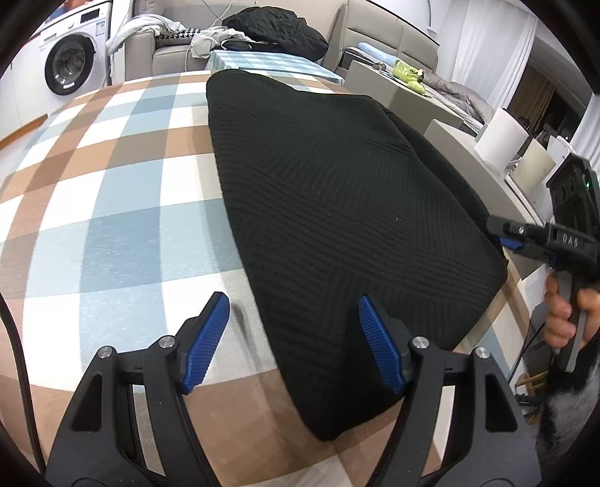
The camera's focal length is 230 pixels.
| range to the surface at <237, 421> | 10 centimeters |
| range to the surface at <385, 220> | 17 centimeters |
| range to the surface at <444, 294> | 14 centimeters |
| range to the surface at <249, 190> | 16 centimeters |
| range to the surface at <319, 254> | 15 centimeters |
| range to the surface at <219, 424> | 10 centimeters |
